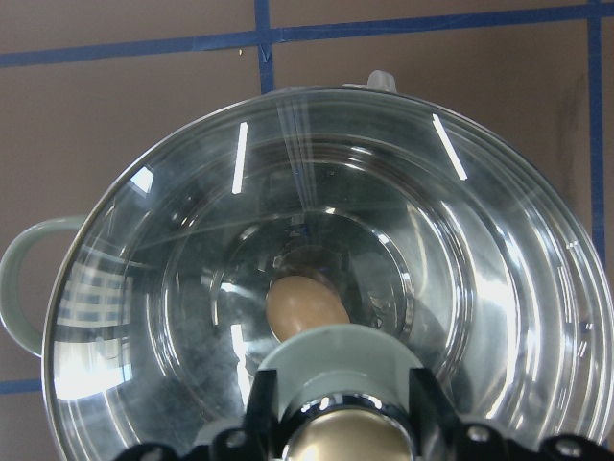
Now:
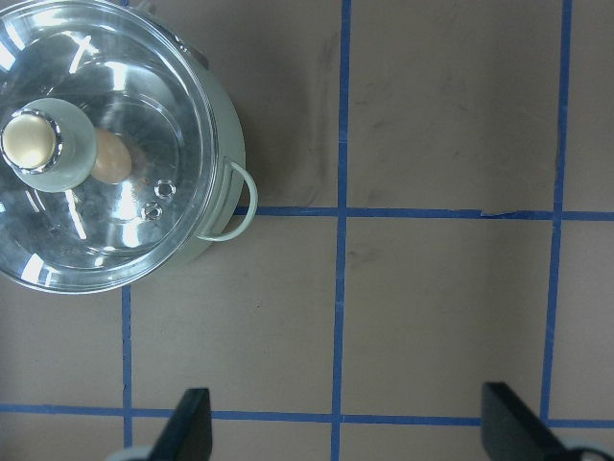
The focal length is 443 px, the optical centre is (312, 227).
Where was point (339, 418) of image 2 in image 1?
out of view
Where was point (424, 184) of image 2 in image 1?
out of view
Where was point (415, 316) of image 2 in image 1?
out of view
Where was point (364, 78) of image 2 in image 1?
out of view
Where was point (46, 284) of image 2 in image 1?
out of view
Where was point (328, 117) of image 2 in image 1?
[578, 197]
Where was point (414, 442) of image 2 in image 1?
out of view
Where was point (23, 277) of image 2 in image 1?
out of view
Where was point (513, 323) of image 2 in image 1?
out of view
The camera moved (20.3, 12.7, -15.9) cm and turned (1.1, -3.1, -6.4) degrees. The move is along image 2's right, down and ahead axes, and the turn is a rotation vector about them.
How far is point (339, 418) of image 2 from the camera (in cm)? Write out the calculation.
In image 1: out of view, so can't triangulate
Depth ≈ 51.0 cm
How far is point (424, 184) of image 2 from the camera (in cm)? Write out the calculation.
In image 1: out of view, so can't triangulate
Depth ≈ 48.6 cm
